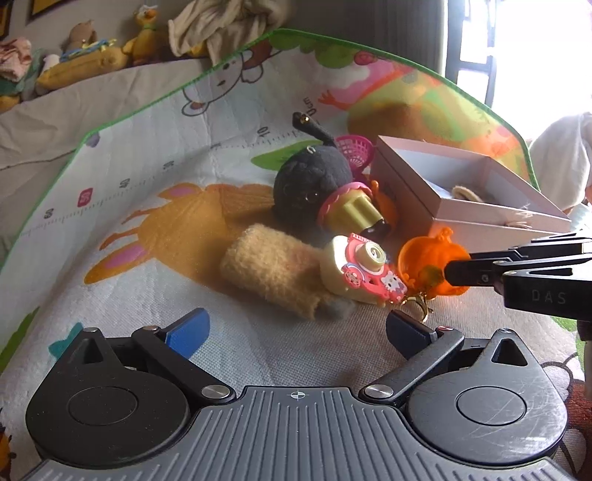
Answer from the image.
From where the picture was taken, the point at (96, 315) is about 14 centimeters away.
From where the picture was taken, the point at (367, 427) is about 5 centimeters away.
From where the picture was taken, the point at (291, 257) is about 19 centimeters away.
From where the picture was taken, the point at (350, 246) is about 17 centimeters away.
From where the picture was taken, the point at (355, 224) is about 20 centimeters away.
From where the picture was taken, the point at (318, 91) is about 47 centimeters away.
